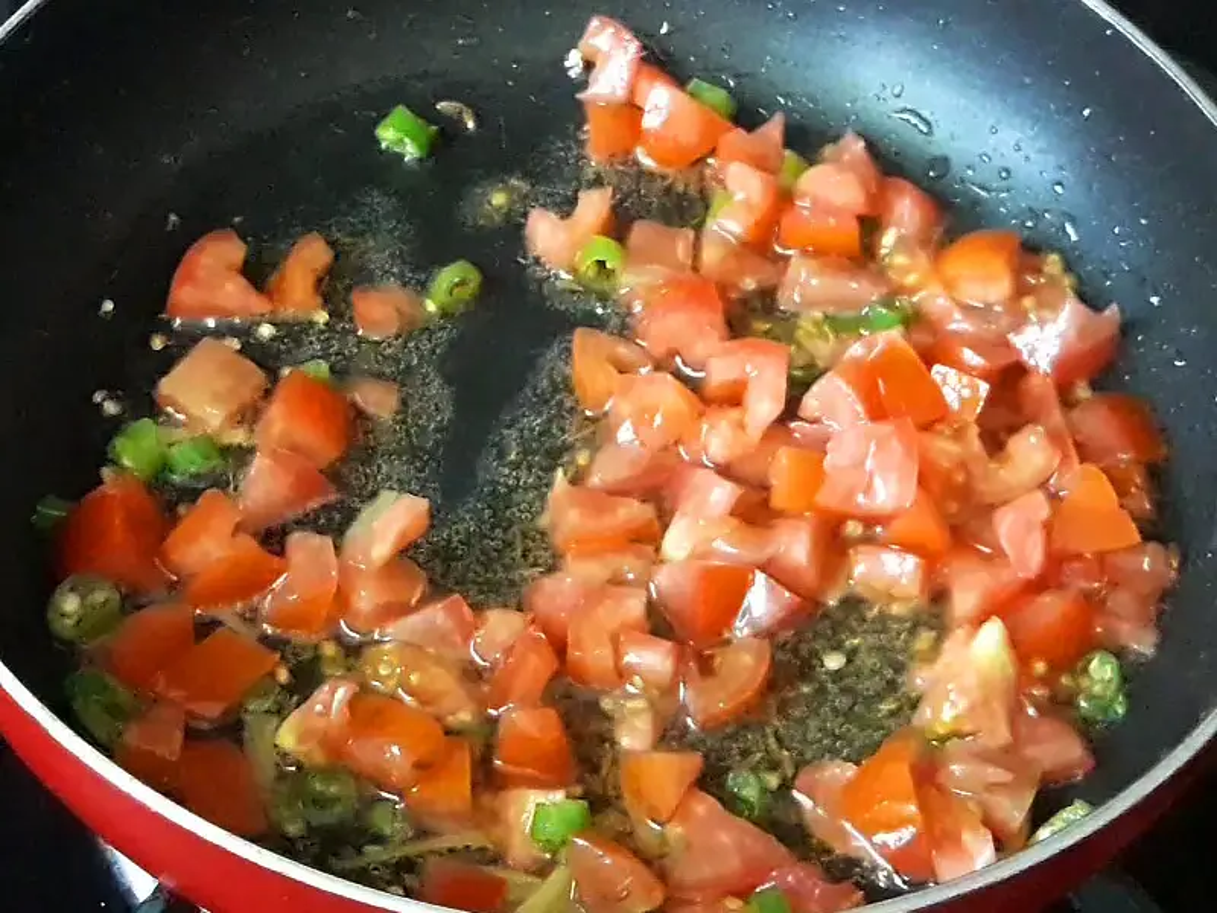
Find the depth of the chopped green chili located at [101, 705]. A rough figure will do.
362 millimeters

Judging from the image, how far is pixel [940, 254] from the chopped green chili located at [101, 705]? A rough figure will do.
185 millimeters

is pixel [717, 626] nearer to camera compared to pixel [1207, 54]
Return a boolean.
true

Straight-line distance, pixel [717, 626] to the chopped tomato located at [717, 851]? A rough figure will do.
45 millimeters

